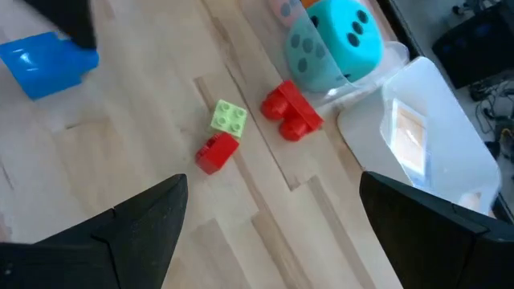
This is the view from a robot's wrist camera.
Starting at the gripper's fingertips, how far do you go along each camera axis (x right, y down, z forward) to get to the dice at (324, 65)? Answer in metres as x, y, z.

[0.057, -0.097, 0.153]

